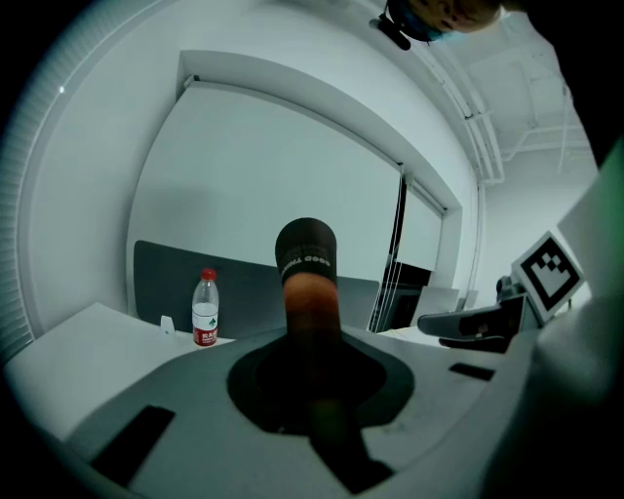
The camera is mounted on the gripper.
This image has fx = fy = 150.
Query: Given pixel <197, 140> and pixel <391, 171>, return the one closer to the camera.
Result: pixel <197, 140>
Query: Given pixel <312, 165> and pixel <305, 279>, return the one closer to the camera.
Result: pixel <305, 279>
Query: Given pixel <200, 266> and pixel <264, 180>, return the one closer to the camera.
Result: pixel <200, 266>
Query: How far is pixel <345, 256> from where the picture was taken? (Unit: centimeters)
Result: 69.2 cm
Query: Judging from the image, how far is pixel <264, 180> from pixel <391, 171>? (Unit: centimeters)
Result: 75.2 cm
